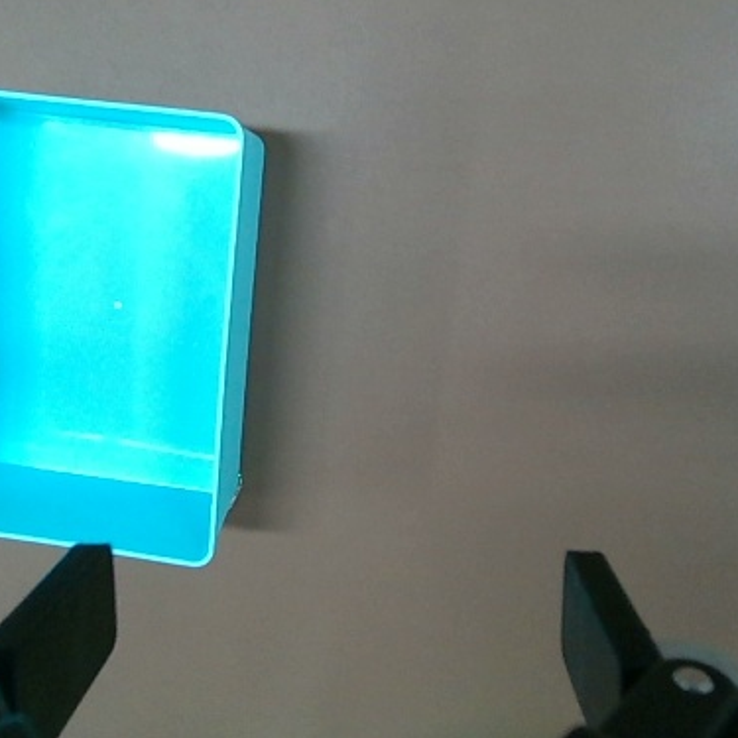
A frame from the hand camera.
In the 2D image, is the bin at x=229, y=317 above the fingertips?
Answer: yes
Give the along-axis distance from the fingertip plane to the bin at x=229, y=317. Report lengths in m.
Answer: around 0.360 m
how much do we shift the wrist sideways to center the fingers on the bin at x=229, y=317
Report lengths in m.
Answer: 0.099 m to the left
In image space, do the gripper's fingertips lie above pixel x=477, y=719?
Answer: yes
